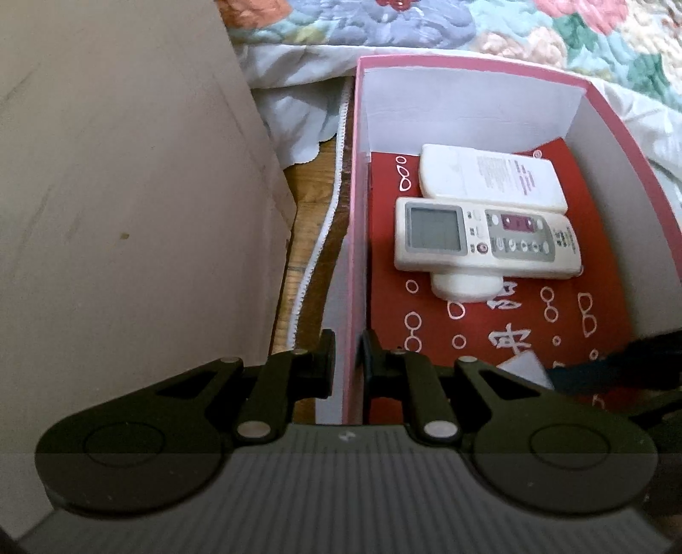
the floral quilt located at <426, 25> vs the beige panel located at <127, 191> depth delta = 0.104 m
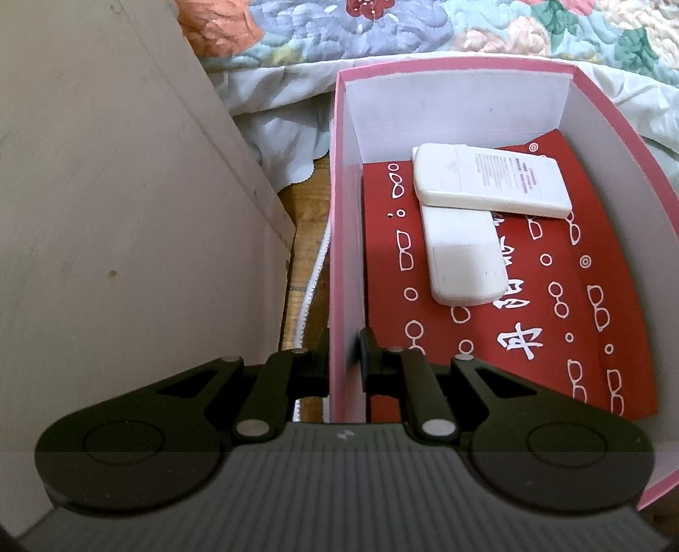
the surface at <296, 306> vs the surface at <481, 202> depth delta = 0.042 m
